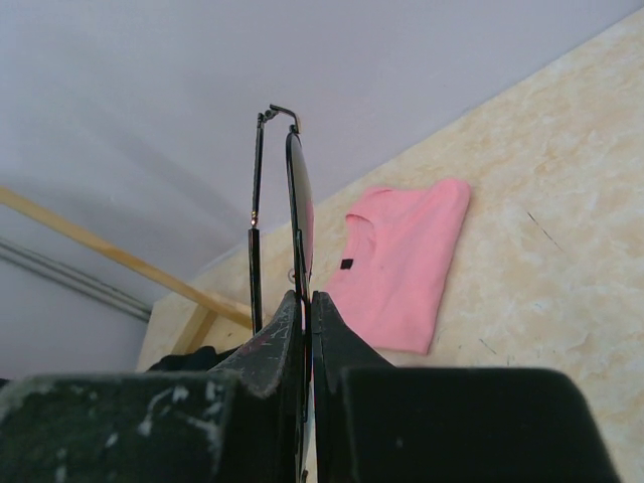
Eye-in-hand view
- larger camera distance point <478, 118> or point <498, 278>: point <478, 118>
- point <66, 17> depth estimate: 0.507 metres
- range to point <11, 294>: 0.775 metres
